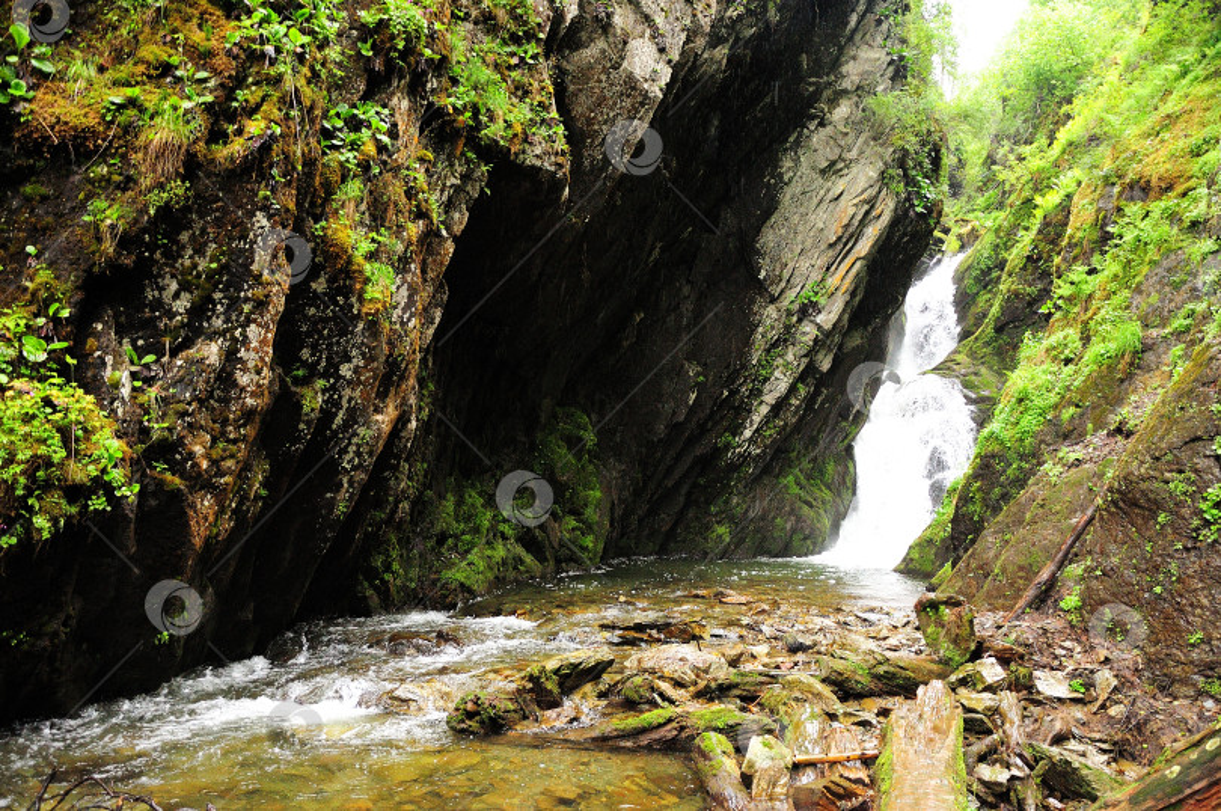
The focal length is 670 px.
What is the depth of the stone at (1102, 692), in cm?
511.3
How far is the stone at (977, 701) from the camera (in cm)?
477.0
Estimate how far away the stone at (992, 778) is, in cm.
381.4
